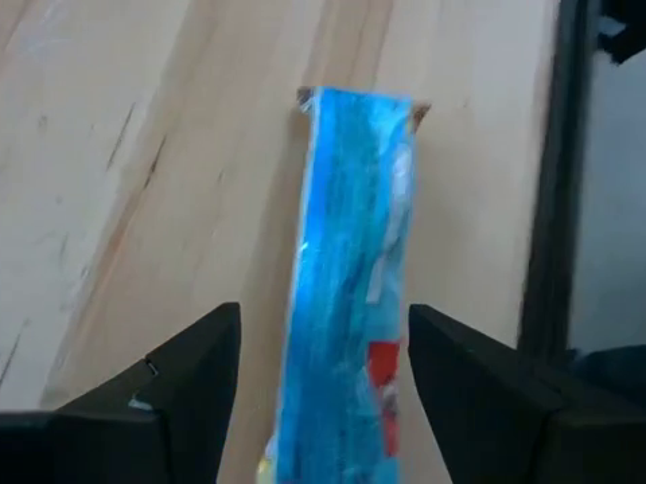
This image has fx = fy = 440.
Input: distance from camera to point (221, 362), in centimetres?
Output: 8.2
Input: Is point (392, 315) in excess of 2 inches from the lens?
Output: yes
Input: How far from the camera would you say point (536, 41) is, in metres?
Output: 0.182
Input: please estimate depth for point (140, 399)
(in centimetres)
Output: 5.8
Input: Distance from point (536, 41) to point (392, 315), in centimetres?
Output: 13.8
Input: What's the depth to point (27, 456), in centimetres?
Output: 3.3
